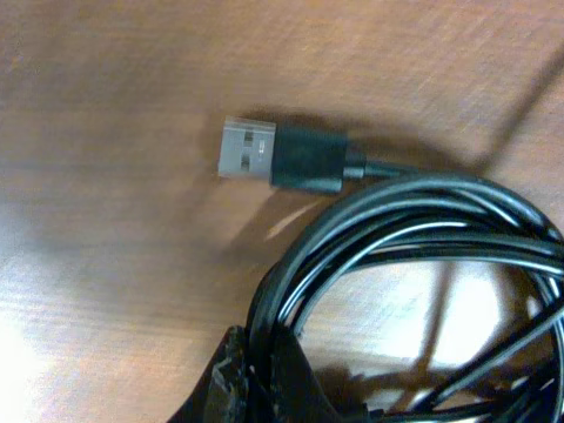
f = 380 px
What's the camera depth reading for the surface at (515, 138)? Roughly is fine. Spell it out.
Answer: one hundred three millimetres
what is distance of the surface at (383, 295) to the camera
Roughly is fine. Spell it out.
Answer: one hundred seven millimetres
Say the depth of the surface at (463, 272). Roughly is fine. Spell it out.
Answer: one hundred eight millimetres
